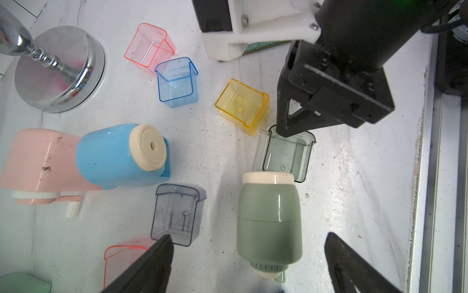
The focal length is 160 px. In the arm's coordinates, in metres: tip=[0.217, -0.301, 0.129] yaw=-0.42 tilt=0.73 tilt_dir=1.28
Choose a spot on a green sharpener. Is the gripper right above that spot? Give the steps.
Green sharpener: at (269, 220)
Spot straight below the gripper: (247, 228)
Error right in the picture ~ 0.017 m
Error up in the picture ~ 0.006 m
Picture right, in the arm's axes = (cos(yaw), sin(yaw)) = (cos(-0.42), sin(-0.42)) = (0.913, -0.408)
Picture up, in the arm's axes = (-sin(yaw), cos(yaw)) = (0.408, 0.913)
Move = error right * picture right + error up * picture up = 0.017 * (0.913, -0.408) + 0.006 * (0.408, 0.913) = (0.018, -0.001) m
Goal = tip + move = (0.217, -0.301) + (0.018, -0.001) = (0.235, -0.302) m
Distance to move = sqrt(0.018**2 + (-0.001)**2) = 0.018 m
Lined up (within 0.02 m)? 0.018 < 0.02, so yes
